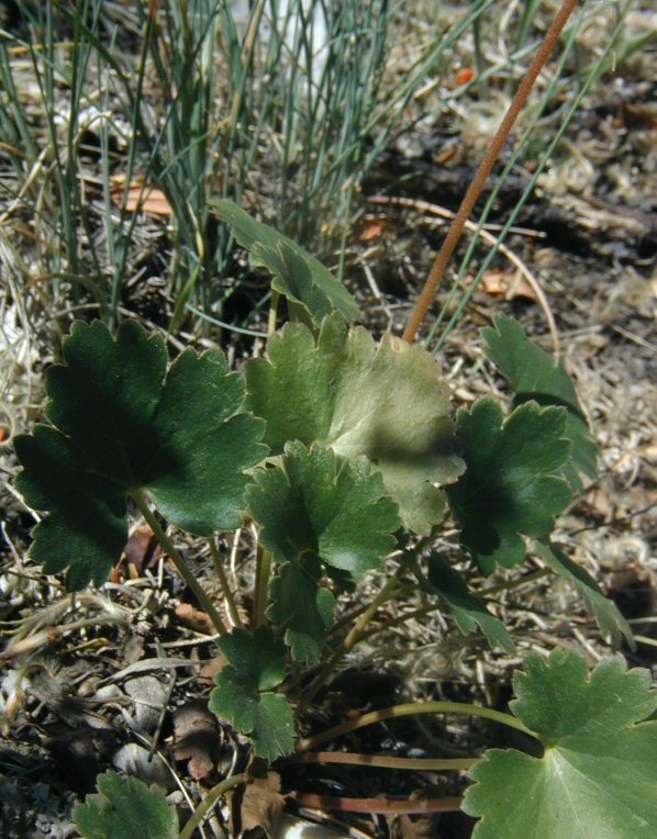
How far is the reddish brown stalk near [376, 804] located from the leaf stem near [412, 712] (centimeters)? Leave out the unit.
1.8
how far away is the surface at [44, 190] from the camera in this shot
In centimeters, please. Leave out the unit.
30.0
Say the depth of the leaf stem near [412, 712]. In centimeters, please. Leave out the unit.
23.7
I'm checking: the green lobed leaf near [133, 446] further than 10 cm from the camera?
Yes
